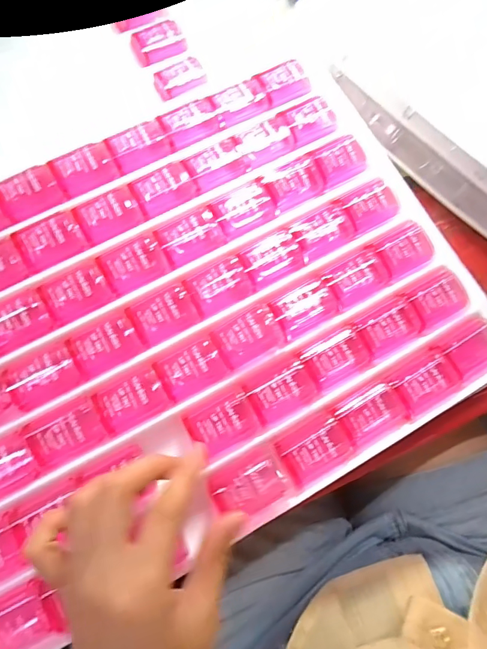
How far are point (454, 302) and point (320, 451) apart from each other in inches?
5.54

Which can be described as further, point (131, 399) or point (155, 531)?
point (131, 399)

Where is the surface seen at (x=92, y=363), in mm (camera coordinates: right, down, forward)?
(-97, 25, 283)

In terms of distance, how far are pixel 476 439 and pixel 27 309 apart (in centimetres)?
39.7

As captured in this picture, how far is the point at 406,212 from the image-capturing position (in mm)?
326

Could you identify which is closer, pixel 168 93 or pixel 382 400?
pixel 382 400

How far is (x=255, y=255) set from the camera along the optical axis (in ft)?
0.997

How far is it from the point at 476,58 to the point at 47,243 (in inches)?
14.09

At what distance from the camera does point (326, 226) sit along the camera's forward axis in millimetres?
311

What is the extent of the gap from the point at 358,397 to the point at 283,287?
8.9 centimetres

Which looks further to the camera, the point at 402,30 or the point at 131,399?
the point at 402,30

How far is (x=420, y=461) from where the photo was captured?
40.0 centimetres

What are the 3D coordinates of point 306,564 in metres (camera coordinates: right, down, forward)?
(0.052, 0.196, 0.361)

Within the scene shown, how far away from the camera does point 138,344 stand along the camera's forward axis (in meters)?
0.288

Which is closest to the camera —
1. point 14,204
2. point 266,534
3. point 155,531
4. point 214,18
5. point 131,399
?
point 155,531

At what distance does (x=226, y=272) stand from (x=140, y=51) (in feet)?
0.787

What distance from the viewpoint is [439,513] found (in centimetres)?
37.6

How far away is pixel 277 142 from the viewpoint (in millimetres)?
331

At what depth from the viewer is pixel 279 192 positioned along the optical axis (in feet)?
1.041

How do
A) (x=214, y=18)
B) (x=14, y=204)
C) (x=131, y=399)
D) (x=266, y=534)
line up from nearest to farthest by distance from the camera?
(x=131, y=399) → (x=14, y=204) → (x=266, y=534) → (x=214, y=18)

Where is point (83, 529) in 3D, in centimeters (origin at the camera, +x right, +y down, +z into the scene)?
(-7.6, 9.8, 21.0)

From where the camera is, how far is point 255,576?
34.9cm

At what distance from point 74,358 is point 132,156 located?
0.507ft
